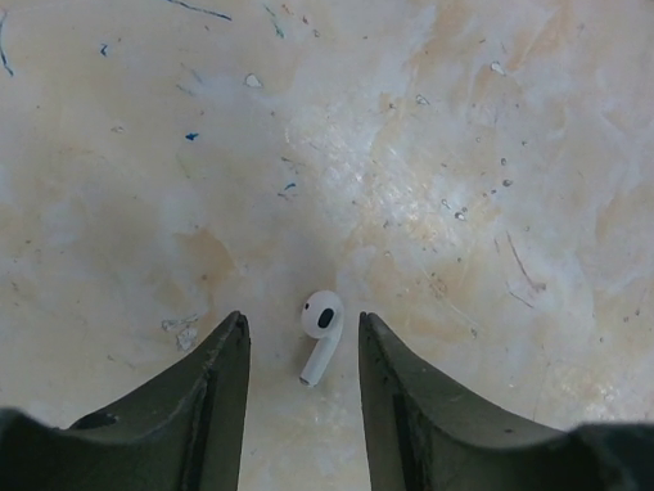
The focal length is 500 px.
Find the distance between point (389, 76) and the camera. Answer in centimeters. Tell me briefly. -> Its depth is about 17 centimeters.
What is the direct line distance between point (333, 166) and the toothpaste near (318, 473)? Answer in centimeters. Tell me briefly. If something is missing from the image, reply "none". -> none
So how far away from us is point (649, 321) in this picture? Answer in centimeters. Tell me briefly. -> Close to 20 centimeters.
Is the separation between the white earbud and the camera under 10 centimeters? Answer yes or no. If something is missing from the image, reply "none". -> no
